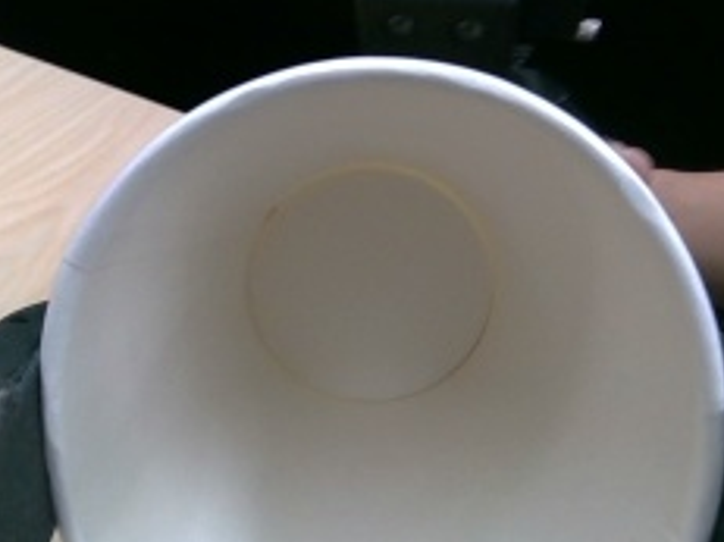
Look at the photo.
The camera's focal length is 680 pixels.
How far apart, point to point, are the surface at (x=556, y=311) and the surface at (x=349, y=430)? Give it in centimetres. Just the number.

4.4

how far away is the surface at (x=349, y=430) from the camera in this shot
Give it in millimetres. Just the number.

122

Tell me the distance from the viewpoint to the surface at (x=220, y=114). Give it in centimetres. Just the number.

7.1

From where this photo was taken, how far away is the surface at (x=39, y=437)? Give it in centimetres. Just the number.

7.4

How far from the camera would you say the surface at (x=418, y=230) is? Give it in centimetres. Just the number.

11.8

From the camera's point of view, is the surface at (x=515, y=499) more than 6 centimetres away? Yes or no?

yes

